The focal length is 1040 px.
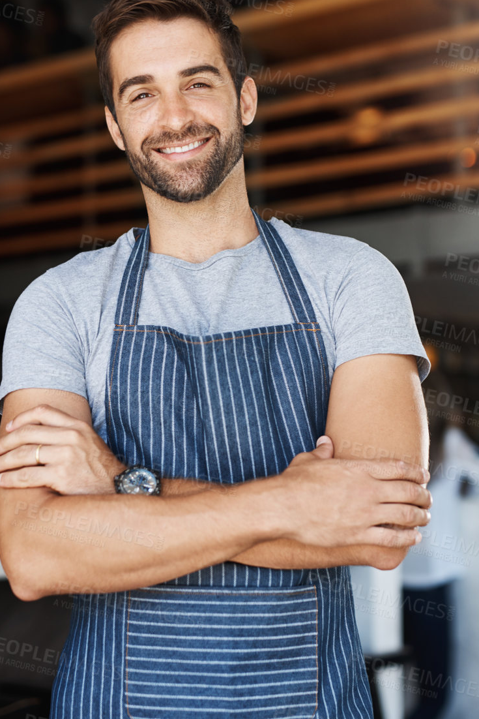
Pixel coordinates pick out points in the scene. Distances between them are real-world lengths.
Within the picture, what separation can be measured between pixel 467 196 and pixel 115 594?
3.52 metres

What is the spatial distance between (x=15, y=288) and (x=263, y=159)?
1519 millimetres

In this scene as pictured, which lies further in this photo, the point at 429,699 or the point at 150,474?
the point at 429,699

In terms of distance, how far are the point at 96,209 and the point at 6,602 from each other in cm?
320

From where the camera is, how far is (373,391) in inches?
51.5

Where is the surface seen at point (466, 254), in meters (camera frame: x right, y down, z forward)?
(0.97, -0.45, 4.41)

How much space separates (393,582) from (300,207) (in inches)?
95.1

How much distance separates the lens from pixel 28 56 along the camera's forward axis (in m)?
5.77

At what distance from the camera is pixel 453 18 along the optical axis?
14.8 feet

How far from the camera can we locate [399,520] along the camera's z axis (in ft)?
3.99

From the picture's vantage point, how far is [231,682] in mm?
1228

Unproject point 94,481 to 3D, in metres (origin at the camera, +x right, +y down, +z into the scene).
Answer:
(-0.18, 0.15, 1.26)

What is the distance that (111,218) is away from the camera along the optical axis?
18.6ft

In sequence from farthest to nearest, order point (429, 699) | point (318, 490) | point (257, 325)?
point (429, 699), point (257, 325), point (318, 490)

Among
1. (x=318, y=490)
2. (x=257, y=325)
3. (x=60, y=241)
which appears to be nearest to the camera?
(x=318, y=490)

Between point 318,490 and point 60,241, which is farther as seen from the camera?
point 60,241

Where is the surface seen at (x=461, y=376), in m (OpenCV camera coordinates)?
(1.50, 0.11, 6.98)

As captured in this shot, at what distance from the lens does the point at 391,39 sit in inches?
188

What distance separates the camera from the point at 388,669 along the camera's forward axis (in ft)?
10.2

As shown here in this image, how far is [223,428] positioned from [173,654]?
29 cm

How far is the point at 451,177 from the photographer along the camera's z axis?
4.57 m

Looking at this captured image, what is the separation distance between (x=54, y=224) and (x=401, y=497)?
16.5ft

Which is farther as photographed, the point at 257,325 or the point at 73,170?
the point at 73,170
